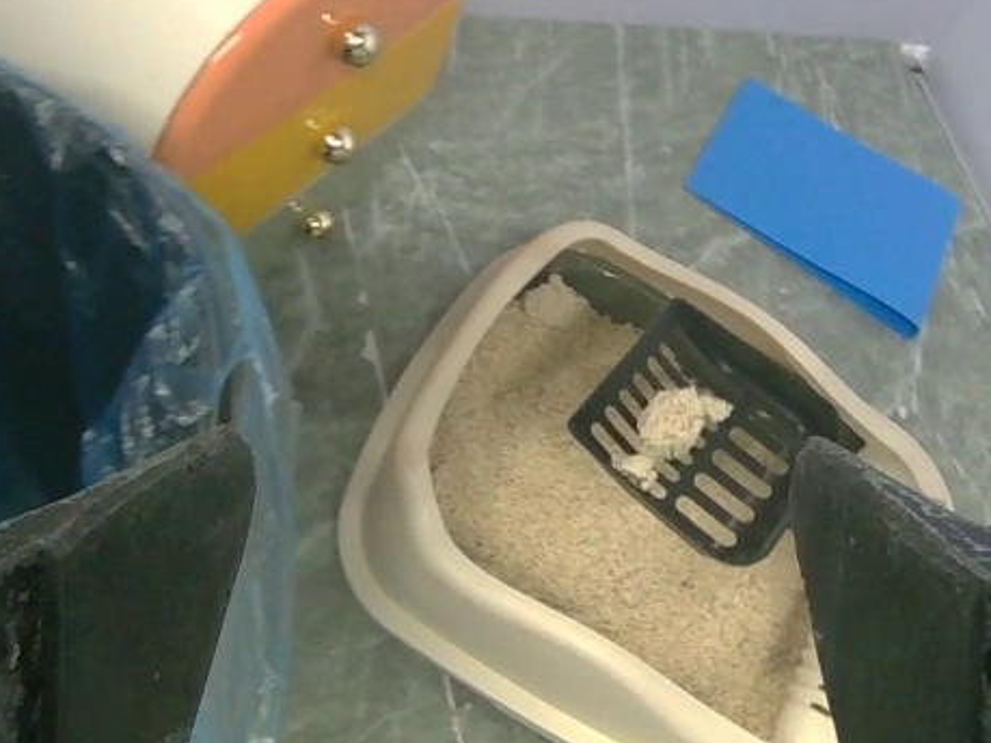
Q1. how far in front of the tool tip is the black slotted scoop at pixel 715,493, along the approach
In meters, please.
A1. 0.154

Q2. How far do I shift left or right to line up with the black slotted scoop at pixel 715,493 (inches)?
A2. right by 3.3

